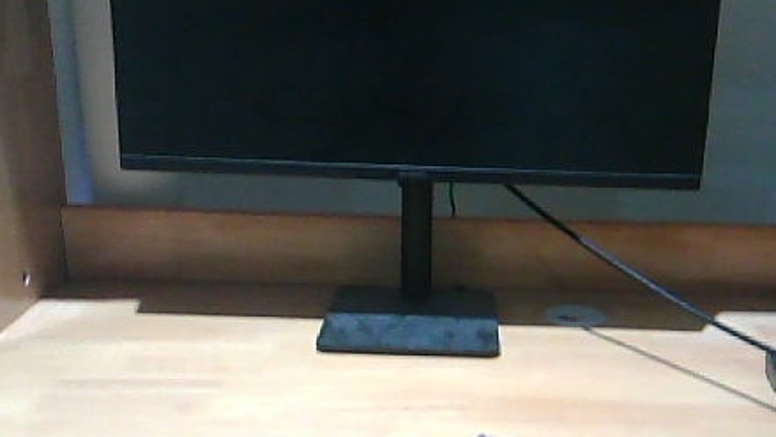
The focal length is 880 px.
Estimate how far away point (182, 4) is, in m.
0.769
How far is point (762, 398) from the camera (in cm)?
76.2
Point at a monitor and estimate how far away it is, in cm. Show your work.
Pixel: (410, 30)
Endpoints: (117, 123), (706, 123)
Apparent size = 706 − 117 = 589 px
Physical size ≈ 53.4 cm
Depth = focal length × physical size ÷ apparent size = 880 × 53.4 ÷ 589 = 79.8 cm
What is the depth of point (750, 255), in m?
1.021
